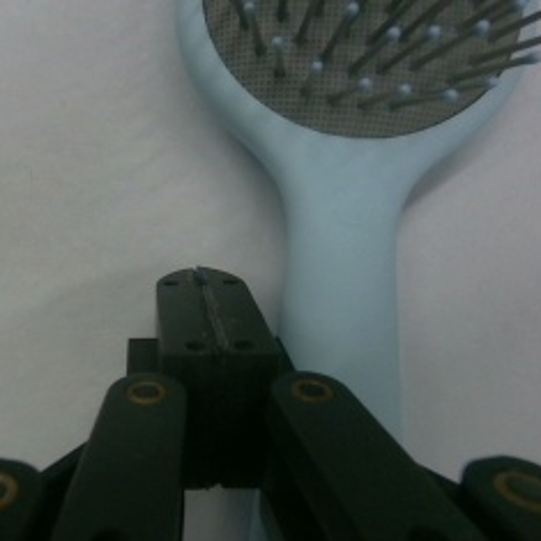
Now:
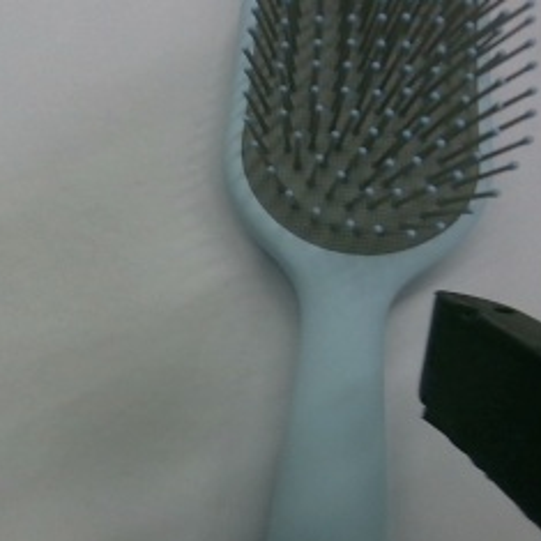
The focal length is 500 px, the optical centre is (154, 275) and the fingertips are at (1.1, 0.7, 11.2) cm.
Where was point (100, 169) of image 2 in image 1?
[24, 71]
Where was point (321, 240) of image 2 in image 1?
[316, 122]
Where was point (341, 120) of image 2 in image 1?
out of view
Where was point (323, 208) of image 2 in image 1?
[318, 74]
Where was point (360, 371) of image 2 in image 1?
[366, 292]
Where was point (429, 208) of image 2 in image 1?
[459, 69]
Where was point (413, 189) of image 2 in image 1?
[438, 43]
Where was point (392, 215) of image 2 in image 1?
[410, 80]
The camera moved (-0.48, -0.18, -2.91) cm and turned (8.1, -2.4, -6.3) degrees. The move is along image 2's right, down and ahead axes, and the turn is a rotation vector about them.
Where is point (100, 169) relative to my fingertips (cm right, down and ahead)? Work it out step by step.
Match in image 1: (24, 71)
Lens distortion: small
With the camera's turn undone = (24, 71) rotated by (-8.1, 2.4, 6.3) degrees = (70, 140)
Shift in x = 70 − 100 = -30 px
Pixels from centre = 70 − 154 = -84 px
Depth = (focal length × move right − pixels from centre × move ahead) / shift = (500 × (-0.48) − (-84) × (-2.91)) / (-30) = (-240 − 244.44) / (-30) = -484.44 / (-30) = 16.1 cm
Right of the camera = (x − centre x) × depth / focal length = (100 − 154) × 16.1 / 500 = -1.7 cm
Down from the camera = (y − centre y) × depth / focal length = (169 − 275) × 16.1 / 500 = -3.4 cm
Offset = (right, down, depth) − fingertips = (-1.7, -3.4, 16.1) − (1.1, 0.7, 11.2) = (-2.8, -4.1, 4.9) cm
Is that point where the fingertips would close? no
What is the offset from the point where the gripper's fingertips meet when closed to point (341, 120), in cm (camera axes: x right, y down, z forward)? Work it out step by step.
Match in image 1: out of view, so can't triangulate
Depth by eye ≈ 11.2 cm
Right of the camera = (x − centre x) × depth / focal length = (341 − 154) × 11.2 / 500 = 4.2 cm
Down from the camera = (y − centre y) × depth / focal length = (120 − 275) × 11.2 / 500 = -3.5 cm
Offset = (right, down, depth) − fingertips = (4.2, -3.5, 11.2) − (1.1, 0.7, 11.2) = (3.1, -4.2, 0.0) cm
Is that point where the fingertips would close? no
